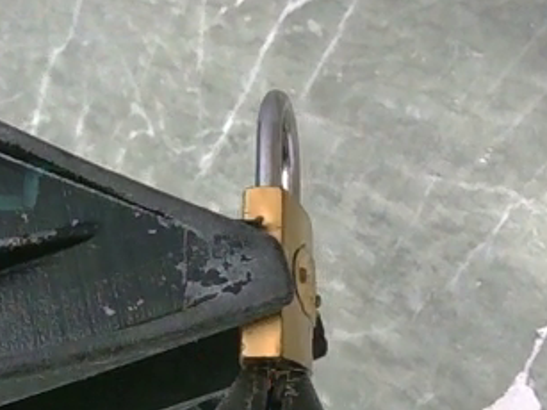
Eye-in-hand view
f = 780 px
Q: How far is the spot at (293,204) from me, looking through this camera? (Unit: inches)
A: 6 in
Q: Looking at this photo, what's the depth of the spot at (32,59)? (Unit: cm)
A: 52 cm
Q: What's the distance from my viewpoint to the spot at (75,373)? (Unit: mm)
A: 129 mm
